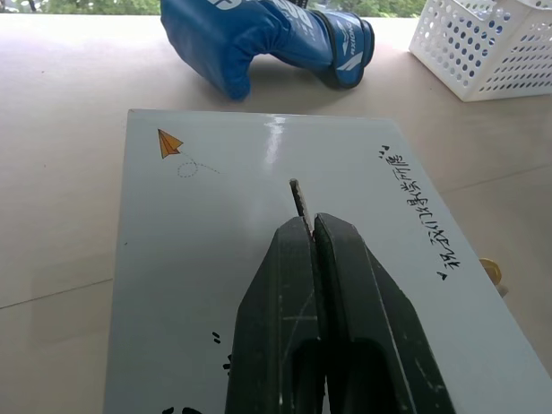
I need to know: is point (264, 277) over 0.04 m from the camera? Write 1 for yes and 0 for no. 1
